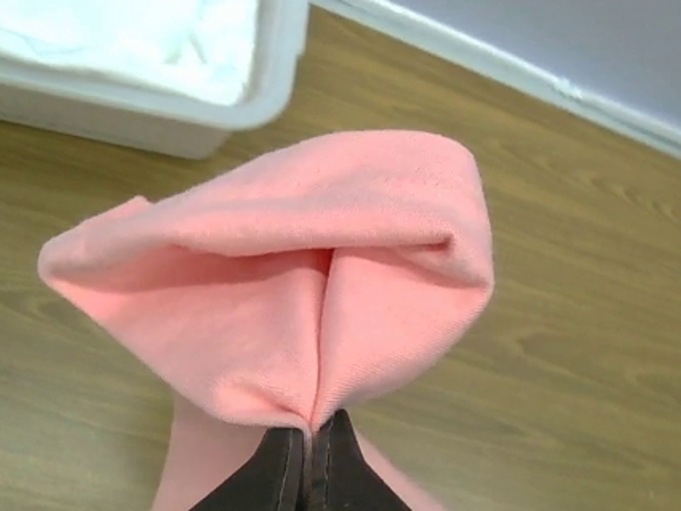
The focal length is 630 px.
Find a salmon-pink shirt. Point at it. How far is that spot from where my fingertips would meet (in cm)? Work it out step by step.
Where the fingertips would meet: pixel (316, 425), depth ≈ 14.9 cm
Salmon-pink shirt: pixel (293, 297), depth ≈ 13.9 cm
Ahead = object depth - fingertip depth = 13.9 - 14.9 = -1.0 cm
Right of the fingertips ≈ -0.5 cm
Down from the fingertips ≈ -2.9 cm
Distance = √(ahead² + right² + down²) = √((-1.0)² + (-0.5)² + (-2.9)²) = 3.1 cm
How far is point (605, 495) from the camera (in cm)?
46.7
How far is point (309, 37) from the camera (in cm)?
50.3
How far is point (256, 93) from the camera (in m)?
0.358
